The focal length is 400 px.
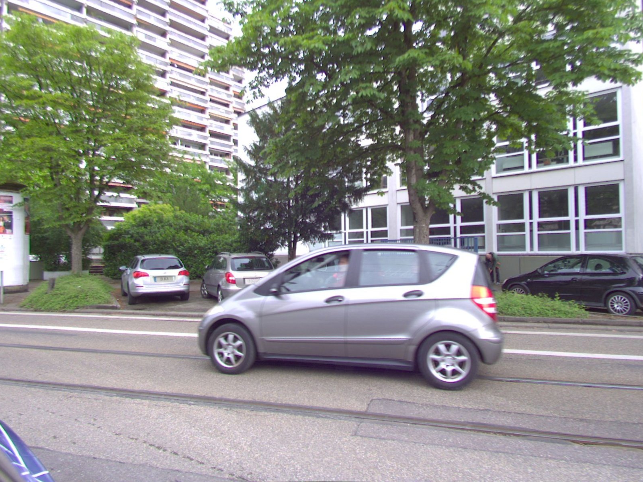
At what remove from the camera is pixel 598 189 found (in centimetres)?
1934

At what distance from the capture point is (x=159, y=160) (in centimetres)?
1647

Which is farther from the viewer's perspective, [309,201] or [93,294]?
[309,201]

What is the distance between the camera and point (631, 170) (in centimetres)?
1577

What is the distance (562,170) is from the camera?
57.2 ft

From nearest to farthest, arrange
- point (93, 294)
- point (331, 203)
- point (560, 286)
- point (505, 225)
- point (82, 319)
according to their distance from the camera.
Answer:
point (560, 286)
point (82, 319)
point (93, 294)
point (331, 203)
point (505, 225)

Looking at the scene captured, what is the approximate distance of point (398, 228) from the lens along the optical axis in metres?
23.2

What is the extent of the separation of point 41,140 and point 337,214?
1052 cm

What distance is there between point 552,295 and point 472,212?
80.9 feet

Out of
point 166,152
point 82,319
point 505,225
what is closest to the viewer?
point 82,319

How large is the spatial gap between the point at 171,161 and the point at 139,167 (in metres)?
1.89

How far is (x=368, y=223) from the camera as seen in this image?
2457cm

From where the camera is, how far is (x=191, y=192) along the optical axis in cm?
4338

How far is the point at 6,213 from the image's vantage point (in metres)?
15.6

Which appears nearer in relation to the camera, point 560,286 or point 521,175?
point 560,286

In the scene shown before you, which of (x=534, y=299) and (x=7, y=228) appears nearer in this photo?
(x=534, y=299)

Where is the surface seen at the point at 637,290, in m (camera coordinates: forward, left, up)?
(8.29, -6.60, -0.99)

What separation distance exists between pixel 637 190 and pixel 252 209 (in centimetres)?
1599

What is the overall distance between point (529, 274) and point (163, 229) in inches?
797

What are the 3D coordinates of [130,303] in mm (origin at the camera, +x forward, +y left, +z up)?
(12120, 5757, -1814)

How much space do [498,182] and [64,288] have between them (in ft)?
60.0

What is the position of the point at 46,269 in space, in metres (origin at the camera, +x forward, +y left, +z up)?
(21.39, 14.54, -1.46)

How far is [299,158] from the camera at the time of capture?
36.7ft
